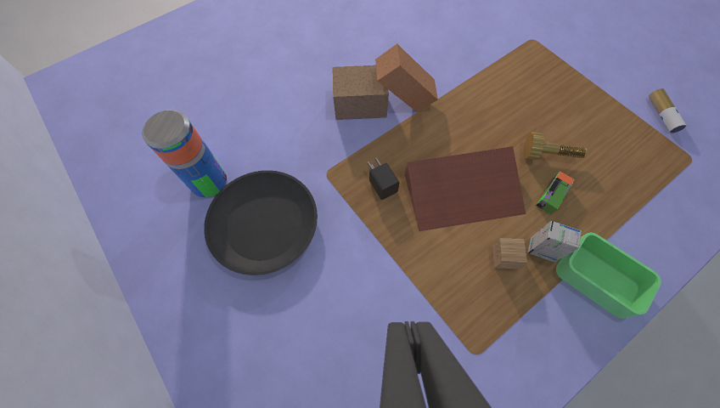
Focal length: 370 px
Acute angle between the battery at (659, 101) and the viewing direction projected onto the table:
6°
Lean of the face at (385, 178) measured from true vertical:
90°
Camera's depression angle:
65°
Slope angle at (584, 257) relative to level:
0°
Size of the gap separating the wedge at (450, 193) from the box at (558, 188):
0.7 inches
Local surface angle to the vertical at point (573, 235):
90°
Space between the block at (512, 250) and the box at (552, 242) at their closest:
0.6 inches
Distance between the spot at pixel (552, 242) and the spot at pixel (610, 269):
4.2 inches
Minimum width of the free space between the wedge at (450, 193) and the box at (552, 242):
1.3 inches
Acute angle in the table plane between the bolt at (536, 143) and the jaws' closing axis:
11°
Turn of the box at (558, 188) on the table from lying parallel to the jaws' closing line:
52°
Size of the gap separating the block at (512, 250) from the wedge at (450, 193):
1.4 inches
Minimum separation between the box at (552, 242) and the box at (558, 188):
1.7 inches
